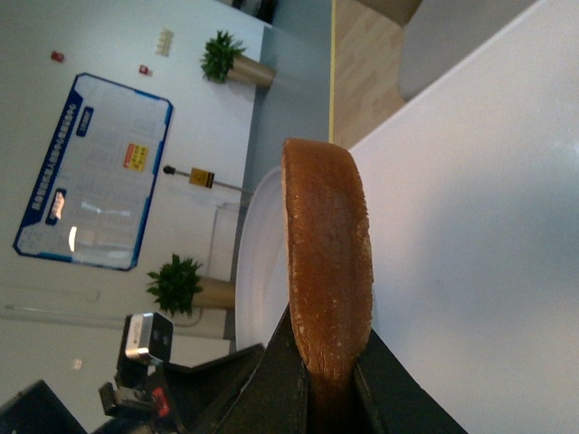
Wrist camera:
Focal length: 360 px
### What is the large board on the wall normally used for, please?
Displaying information

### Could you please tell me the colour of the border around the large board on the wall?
Blue

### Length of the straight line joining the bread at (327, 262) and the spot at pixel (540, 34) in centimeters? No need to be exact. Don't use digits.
fifty-eight centimetres

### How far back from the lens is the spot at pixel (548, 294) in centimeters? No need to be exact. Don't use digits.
thirty-nine centimetres

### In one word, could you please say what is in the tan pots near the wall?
Plants

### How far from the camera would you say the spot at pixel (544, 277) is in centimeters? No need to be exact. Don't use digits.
forty centimetres

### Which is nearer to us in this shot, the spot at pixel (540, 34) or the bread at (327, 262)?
the bread at (327, 262)

